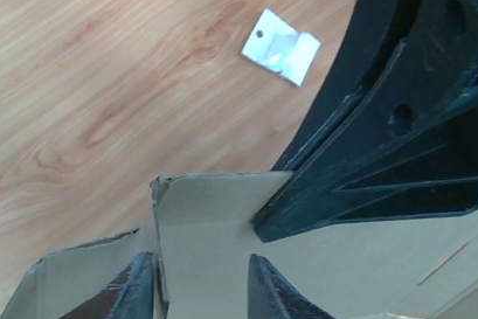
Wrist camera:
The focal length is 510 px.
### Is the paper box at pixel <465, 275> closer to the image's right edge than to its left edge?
Yes

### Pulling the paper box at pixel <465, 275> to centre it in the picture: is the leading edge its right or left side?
Left

